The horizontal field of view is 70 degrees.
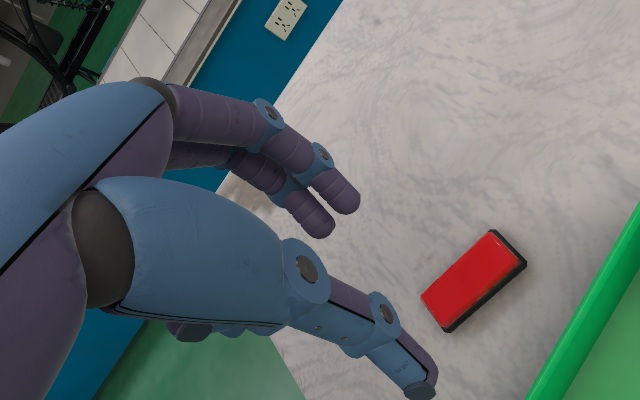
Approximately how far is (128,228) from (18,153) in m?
0.023

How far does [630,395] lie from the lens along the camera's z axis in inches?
7.80

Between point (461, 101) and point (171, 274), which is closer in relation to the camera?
point (171, 274)

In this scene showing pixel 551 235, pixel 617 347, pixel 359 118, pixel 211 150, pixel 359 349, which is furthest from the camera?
pixel 359 118

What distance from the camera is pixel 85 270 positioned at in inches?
3.10

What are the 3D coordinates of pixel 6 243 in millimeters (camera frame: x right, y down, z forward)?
(-46, 6, 67)

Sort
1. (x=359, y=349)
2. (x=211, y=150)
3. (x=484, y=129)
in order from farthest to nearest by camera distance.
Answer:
1. (x=484, y=129)
2. (x=211, y=150)
3. (x=359, y=349)

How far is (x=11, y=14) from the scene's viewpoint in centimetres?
590.6

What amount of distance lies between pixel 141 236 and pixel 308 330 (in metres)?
0.066

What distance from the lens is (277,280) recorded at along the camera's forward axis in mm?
110

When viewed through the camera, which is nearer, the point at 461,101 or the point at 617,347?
the point at 617,347

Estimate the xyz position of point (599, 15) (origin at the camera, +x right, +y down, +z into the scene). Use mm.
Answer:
(155, -102, 254)

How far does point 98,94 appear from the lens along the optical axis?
4.21 inches

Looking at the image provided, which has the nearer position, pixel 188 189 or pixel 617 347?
pixel 188 189

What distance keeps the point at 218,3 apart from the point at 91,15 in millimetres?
1380

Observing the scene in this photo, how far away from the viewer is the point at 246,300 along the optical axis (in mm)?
104

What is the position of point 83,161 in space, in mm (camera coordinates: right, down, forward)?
(-45, -7, 87)

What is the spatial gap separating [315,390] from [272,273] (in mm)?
230

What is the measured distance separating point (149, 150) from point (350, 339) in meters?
0.081

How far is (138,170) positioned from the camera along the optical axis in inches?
3.98

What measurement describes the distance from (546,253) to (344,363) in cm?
14.3

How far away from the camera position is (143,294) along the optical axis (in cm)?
8.6

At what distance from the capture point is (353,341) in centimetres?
14.2
